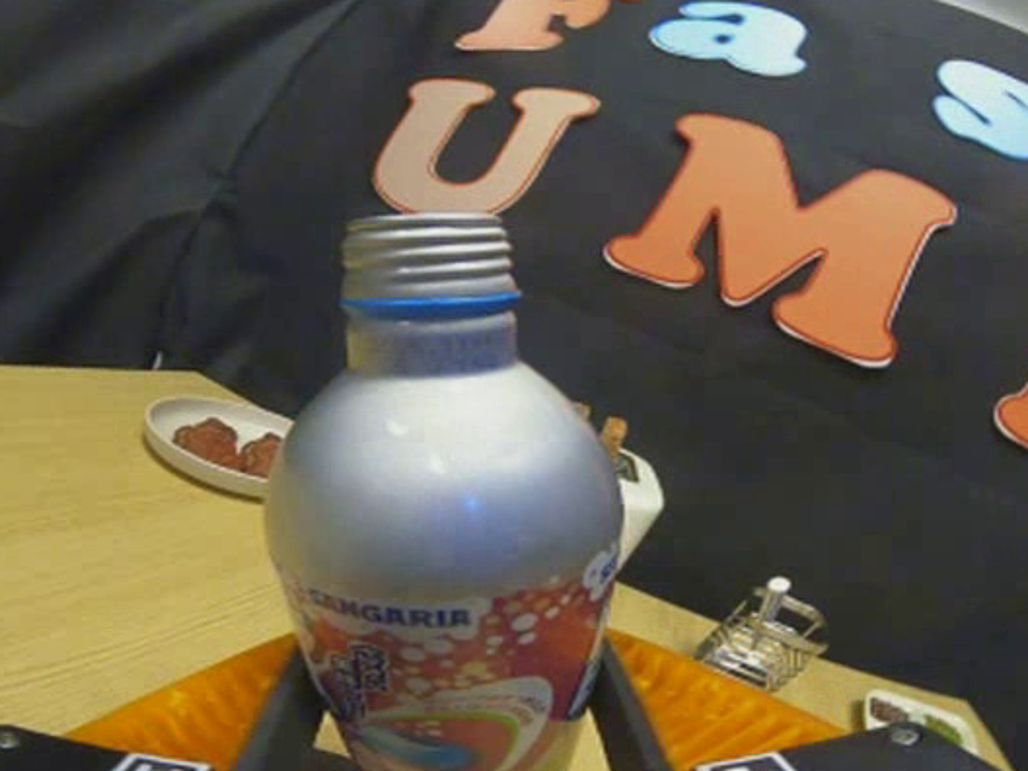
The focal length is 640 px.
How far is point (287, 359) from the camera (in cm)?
92.9
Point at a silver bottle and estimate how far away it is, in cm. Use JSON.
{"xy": [446, 499], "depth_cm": 9.3}
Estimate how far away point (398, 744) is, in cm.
11.4
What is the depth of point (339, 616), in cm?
10.1
